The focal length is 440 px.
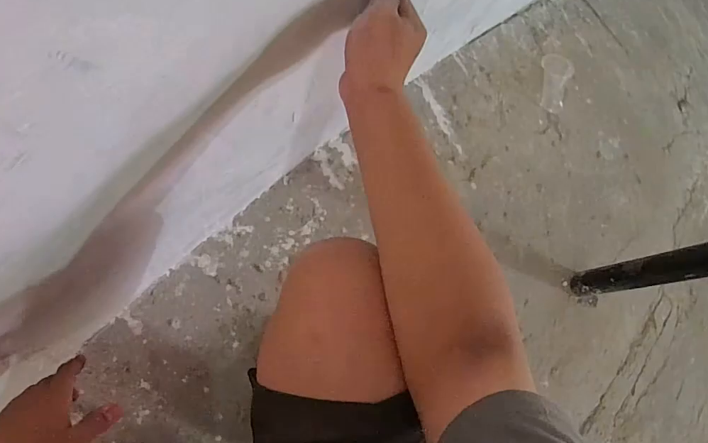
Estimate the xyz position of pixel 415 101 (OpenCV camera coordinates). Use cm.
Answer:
(13.8, -25.6, 90.6)

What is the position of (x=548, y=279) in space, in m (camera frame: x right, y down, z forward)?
(0.437, 0.105, 0.901)

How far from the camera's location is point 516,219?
3.014 ft

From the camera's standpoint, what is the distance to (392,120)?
33.1 cm

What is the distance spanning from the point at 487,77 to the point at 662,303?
29.77 inches

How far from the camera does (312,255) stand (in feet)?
1.136

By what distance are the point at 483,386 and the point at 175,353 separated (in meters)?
0.557

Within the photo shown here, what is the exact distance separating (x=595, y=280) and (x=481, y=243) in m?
0.669

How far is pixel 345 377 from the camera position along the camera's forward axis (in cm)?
31.3

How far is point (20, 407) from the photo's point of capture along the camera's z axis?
10.16 inches

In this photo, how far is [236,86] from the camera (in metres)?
0.361

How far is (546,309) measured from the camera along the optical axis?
878 millimetres

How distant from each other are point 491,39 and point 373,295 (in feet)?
3.080

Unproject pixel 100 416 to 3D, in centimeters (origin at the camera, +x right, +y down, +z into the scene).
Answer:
(-21.4, 16.3, 30.2)

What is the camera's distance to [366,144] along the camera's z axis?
34.3cm

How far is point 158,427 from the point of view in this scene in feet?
1.999
